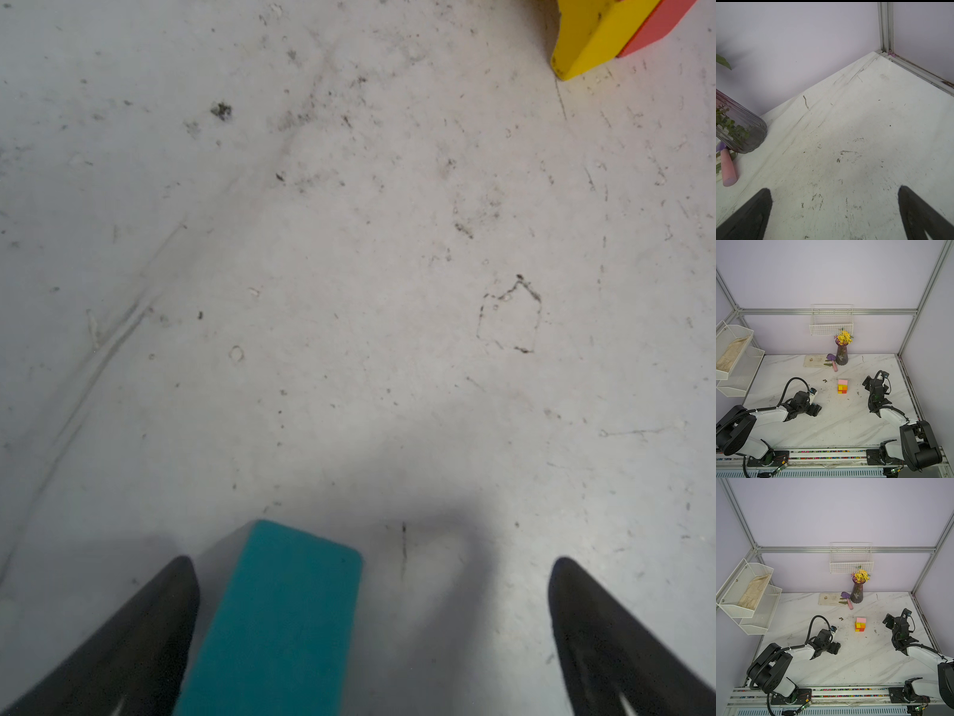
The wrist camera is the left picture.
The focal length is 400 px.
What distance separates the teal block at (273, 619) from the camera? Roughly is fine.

The camera is separated from the teal block at (273, 619) by 3 inches.

